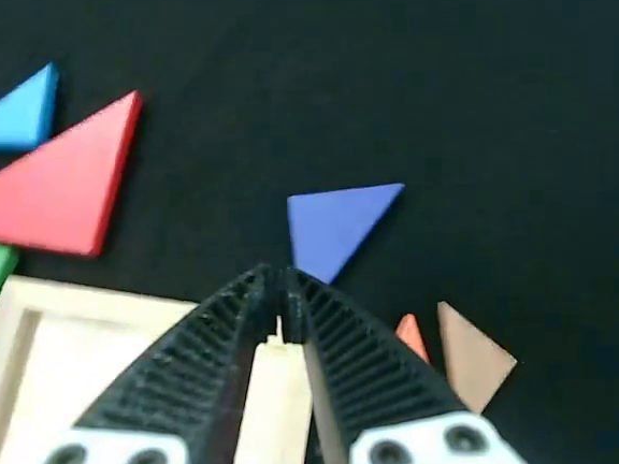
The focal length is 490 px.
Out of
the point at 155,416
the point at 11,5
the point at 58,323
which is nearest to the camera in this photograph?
the point at 155,416

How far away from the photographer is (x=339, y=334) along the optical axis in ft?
0.353

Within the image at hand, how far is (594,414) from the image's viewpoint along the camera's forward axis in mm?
185

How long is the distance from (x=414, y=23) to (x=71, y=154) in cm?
16.3

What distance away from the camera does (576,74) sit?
0.222 meters

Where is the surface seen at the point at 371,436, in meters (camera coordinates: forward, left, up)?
(0.079, -0.010, -0.033)

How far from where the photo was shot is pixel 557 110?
0.713 feet

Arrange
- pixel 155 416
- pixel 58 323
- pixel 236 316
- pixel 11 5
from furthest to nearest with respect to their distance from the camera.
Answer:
pixel 11 5 → pixel 58 323 → pixel 236 316 → pixel 155 416

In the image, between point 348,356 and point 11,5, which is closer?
point 348,356

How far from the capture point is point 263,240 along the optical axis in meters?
0.199

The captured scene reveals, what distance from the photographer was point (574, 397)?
18.6 centimetres

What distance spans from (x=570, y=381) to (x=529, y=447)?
29mm

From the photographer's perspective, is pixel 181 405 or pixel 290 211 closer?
pixel 181 405

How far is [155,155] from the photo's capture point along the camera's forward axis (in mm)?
208

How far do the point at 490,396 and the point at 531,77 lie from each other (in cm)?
14.1

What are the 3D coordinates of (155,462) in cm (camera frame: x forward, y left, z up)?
(7.6, 2.3, -3.5)

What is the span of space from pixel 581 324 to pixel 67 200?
210 millimetres

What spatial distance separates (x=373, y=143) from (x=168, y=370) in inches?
5.66

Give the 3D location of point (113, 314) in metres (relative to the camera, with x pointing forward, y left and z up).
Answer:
(0.189, 0.075, -0.031)

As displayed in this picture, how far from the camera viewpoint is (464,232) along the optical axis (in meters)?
0.202

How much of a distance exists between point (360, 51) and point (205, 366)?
0.567 feet

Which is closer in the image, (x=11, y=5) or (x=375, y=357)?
(x=375, y=357)

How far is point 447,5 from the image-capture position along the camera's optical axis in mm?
230
